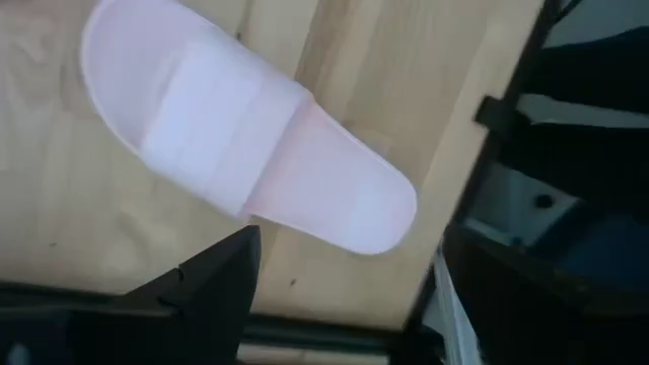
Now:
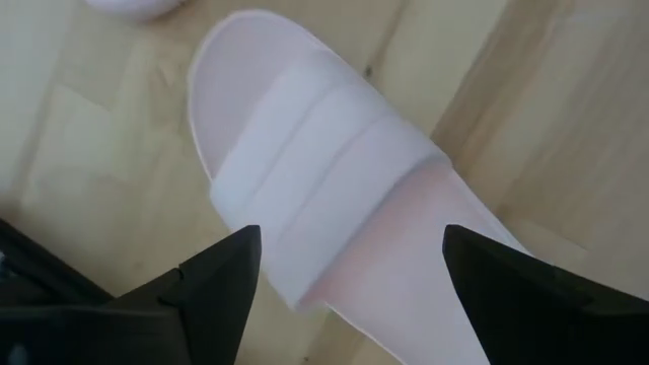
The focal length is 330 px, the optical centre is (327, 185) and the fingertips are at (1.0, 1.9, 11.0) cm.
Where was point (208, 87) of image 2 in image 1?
[104, 62]
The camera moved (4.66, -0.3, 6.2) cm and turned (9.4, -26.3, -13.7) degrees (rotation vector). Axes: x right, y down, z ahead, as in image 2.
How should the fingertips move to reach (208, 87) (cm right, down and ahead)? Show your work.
Same point in image 1: (104, 62)
Lens distortion: small
Corrected for the turn = (104, 62) rotated by (-9.4, 26.3, 13.7) degrees = (308, 111)
Shift in x = 308 - 208 = 100 px
Pixels from centre = 308 - 327 = -19 px
Depth = (focal length * move right - pixels from centre * move ahead) / shift = (330 * 4.66 - (-19) * 6.2) / 100 = (1537.8 - (-117.8)) / 100 = 1655.6 / 100 = 16.6 cm
Right of the camera = (x - centre x) * depth / focal length = (208 - 327) * 16.6 / 330 = -6.0 cm
Down from the camera = (y - centre y) * depth / focal length = (87 - 185) * 16.6 / 330 = -4.9 cm
From the fingertips = (right, down, depth) - fingertips = (-6.0, -4.9, 16.6) - (1.0, 1.9, 11.0) = (-7.0, -6.8, 5.6) cm
Would the fingertips close on that exact spot? no
